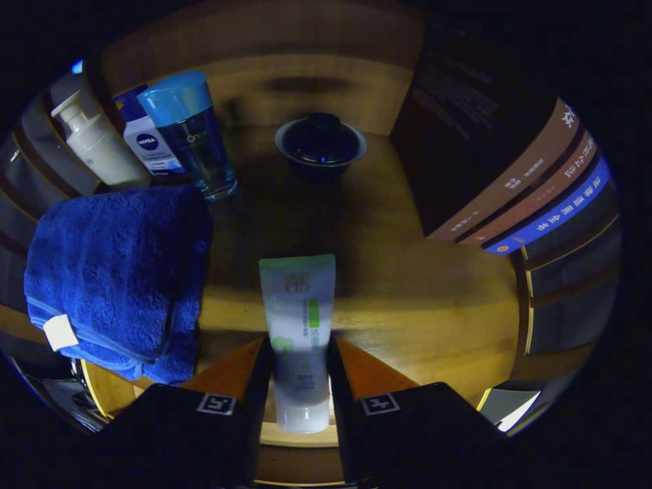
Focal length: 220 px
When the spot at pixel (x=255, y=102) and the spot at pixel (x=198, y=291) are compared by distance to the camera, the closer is the spot at pixel (x=198, y=291).
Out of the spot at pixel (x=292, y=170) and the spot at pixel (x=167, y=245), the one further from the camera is the spot at pixel (x=292, y=170).
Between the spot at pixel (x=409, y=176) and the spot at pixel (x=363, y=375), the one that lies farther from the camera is the spot at pixel (x=409, y=176).
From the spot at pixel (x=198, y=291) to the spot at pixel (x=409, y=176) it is 23 cm.
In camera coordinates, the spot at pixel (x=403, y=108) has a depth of 19 cm.
